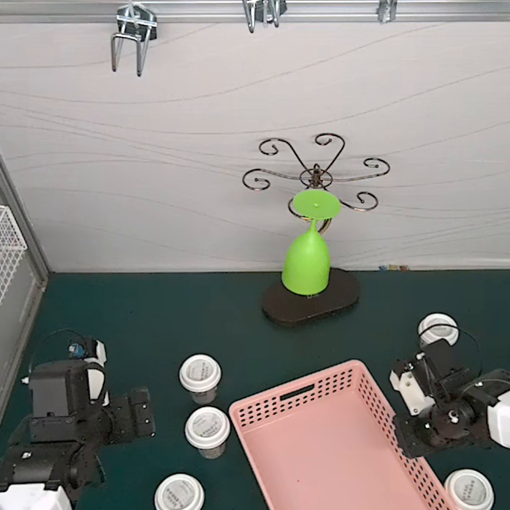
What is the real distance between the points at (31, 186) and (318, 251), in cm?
60.3
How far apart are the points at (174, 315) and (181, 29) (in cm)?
54.1
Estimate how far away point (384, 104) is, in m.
0.98
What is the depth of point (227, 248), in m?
1.24
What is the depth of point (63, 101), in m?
0.96
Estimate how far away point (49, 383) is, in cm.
60.1
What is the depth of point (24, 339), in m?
1.16
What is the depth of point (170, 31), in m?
0.88
